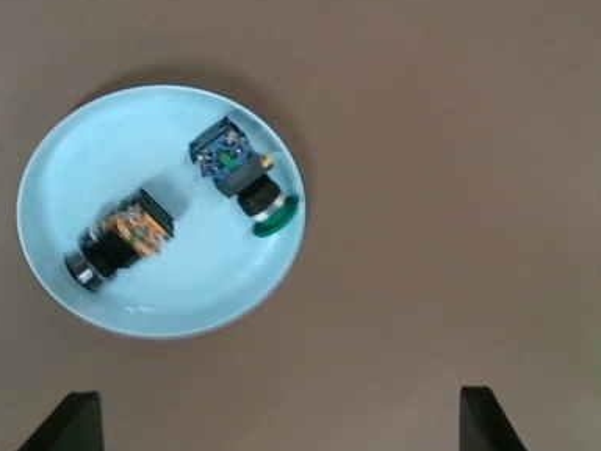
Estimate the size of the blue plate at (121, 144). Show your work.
Physical span ≈ 18.4 cm
Edges: (17, 212), (304, 212)
Span in pixels = 304 - 17 = 287 px
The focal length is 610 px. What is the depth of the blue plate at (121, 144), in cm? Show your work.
Depth = focal length × physical span / span in pixels = 610 × 18.4 / 287 = 39.1 cm
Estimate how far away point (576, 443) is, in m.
0.61
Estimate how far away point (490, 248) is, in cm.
49.5
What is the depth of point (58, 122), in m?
0.38
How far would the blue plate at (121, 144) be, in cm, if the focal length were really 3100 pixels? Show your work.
Depth = focal length × physical span / span in pixels = 3100 × 18.4 / 287 = 198.7 cm
